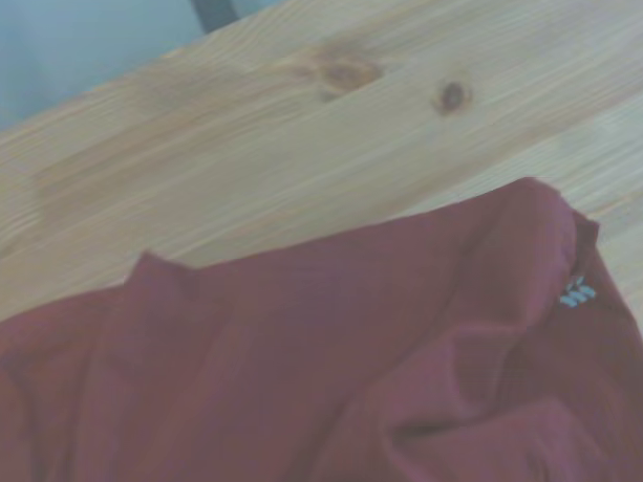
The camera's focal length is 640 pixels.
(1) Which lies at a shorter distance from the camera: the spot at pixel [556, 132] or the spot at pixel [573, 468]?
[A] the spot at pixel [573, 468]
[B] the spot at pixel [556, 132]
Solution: [A]
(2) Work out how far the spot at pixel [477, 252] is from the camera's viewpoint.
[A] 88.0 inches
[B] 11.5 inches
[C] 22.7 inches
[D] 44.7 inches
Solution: [B]
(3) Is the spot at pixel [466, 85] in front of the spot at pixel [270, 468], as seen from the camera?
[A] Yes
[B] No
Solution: [B]
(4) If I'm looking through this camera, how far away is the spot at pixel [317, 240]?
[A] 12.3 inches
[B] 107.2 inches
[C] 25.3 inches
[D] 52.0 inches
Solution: [A]
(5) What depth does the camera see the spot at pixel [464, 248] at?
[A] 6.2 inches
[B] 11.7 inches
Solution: [B]
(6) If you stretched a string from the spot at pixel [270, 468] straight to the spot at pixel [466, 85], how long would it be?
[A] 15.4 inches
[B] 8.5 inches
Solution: [B]
